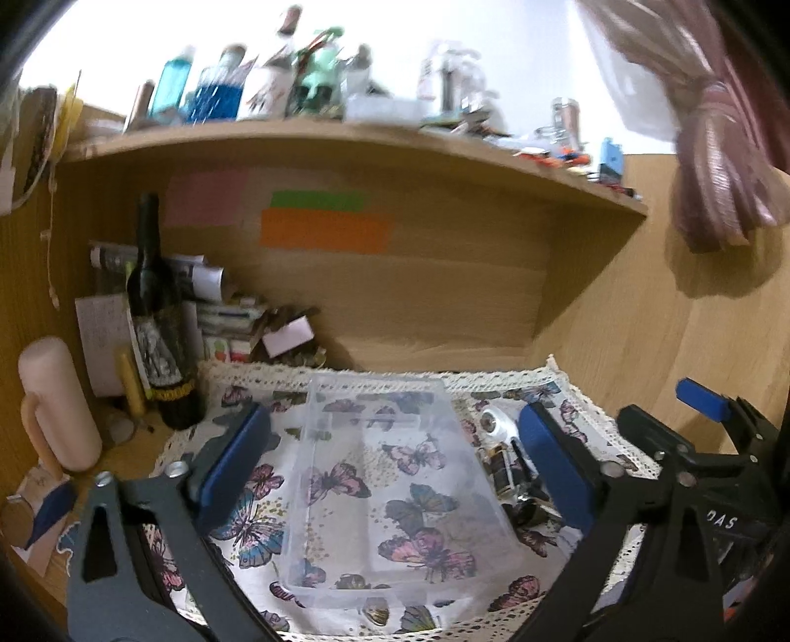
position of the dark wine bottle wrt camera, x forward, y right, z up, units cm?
[25.6, -26.4, 1.8]
